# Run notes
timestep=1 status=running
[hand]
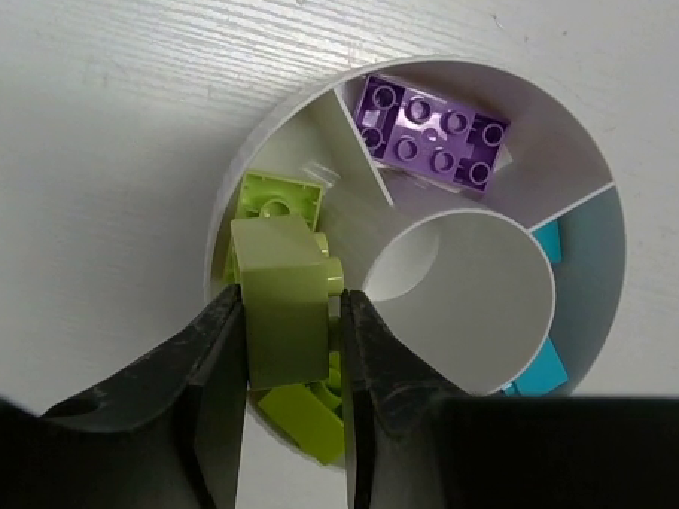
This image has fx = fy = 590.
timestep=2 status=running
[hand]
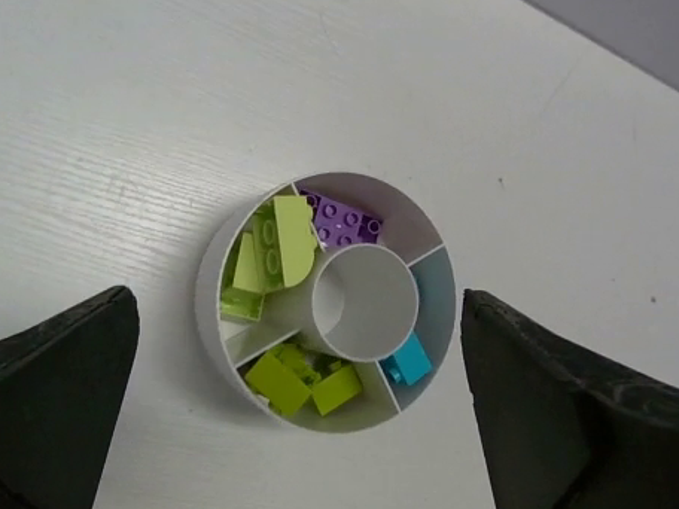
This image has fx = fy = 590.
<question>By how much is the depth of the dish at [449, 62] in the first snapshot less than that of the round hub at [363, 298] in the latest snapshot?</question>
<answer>14.5 centimeters</answer>
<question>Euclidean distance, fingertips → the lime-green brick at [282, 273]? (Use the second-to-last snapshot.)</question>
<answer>1.6 centimeters</answer>
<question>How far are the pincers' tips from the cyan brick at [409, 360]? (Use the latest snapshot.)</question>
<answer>21.1 centimeters</answer>
